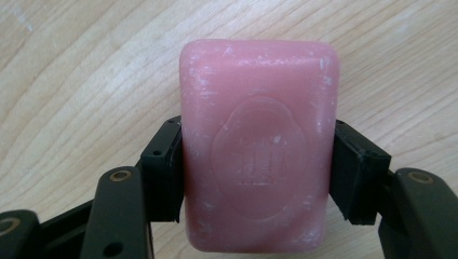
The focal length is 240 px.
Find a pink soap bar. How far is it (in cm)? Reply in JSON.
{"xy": [258, 83], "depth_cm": 6.9}
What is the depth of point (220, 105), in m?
0.07
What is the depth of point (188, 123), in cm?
7.3
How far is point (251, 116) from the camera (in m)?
0.07
